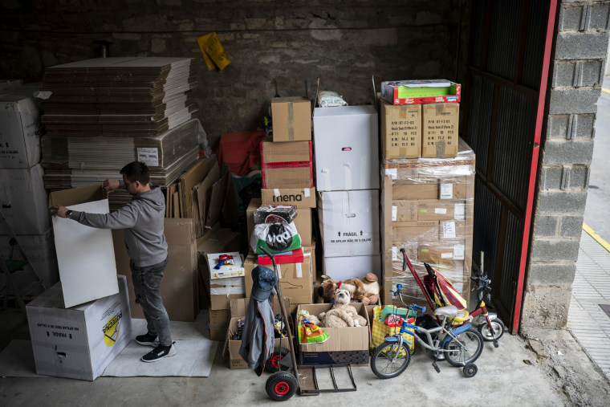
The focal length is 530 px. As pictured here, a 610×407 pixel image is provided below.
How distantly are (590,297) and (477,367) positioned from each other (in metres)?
1.74

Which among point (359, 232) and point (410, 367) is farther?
point (359, 232)

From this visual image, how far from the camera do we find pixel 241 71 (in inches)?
253

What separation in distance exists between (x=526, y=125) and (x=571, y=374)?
6.40ft

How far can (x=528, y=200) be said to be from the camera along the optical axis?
416 cm

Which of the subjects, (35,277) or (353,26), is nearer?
(35,277)

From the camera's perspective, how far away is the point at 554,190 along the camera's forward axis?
4129 mm

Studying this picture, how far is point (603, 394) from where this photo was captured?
380 cm

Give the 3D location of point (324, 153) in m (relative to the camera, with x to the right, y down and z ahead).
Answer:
(0.18, -0.44, 4.73)

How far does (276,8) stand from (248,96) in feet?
3.55

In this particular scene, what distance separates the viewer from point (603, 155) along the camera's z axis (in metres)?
9.88

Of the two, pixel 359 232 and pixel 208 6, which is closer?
pixel 359 232

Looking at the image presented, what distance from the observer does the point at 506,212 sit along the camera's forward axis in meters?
4.70

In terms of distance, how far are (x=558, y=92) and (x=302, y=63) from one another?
325 cm

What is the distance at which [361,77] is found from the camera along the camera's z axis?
6.41 meters

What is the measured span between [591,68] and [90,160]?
174 inches

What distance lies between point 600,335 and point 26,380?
471 cm

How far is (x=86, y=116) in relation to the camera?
4980mm

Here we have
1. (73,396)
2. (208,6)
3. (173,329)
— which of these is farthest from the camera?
(208,6)

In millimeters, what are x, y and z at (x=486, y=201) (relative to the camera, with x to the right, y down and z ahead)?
(1794, -24, 5230)

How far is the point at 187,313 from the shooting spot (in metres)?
4.95

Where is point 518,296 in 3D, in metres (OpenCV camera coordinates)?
(1.78, 0.78, 4.43)

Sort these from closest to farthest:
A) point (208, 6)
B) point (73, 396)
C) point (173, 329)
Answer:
point (73, 396)
point (173, 329)
point (208, 6)
